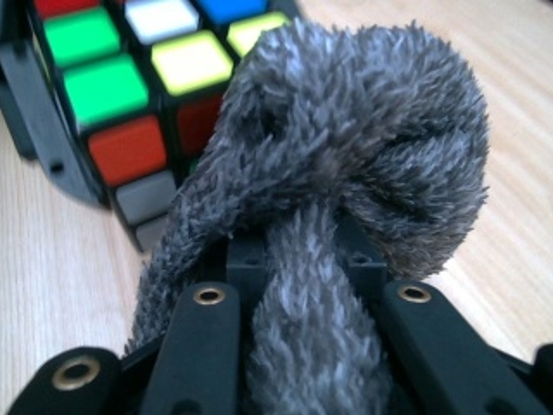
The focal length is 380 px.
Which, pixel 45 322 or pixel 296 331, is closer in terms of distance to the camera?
pixel 296 331

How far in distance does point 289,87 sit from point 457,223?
0.198ft

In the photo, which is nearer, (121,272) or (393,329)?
(393,329)

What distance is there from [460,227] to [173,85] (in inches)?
3.09

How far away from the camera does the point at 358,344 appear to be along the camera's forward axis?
0.208ft

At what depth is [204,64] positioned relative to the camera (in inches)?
3.31

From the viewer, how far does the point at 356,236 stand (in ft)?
0.27

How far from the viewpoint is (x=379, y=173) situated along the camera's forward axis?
86 mm

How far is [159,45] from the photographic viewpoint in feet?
0.27

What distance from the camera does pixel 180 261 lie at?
8.2 centimetres

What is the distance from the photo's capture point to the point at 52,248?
7.39 inches

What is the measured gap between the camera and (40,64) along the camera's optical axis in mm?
82

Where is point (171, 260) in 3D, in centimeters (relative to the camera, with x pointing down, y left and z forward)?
(1.2, 2.3, 8.2)

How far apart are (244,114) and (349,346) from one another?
44 mm

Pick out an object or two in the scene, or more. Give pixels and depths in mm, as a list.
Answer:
- cube [125, 95]: 75 mm
- bunched cloth [349, 156]: 73 mm

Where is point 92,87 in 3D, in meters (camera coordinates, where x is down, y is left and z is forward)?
(-0.025, 0.038, 0.075)

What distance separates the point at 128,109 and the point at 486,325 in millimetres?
199

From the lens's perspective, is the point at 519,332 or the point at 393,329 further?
the point at 519,332
